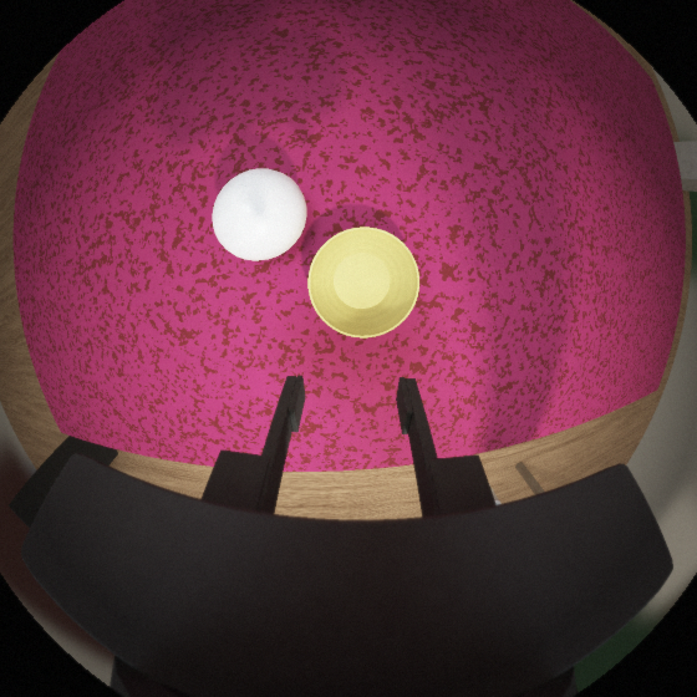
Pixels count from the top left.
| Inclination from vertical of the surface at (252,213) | 79° |
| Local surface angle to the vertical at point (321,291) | 43° |
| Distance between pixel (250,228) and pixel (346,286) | 9.8 centimetres |
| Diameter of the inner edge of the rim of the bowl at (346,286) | 8.4 centimetres |
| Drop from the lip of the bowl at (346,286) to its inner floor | 2.0 centimetres |
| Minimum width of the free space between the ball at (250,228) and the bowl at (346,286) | 1.8 centimetres |
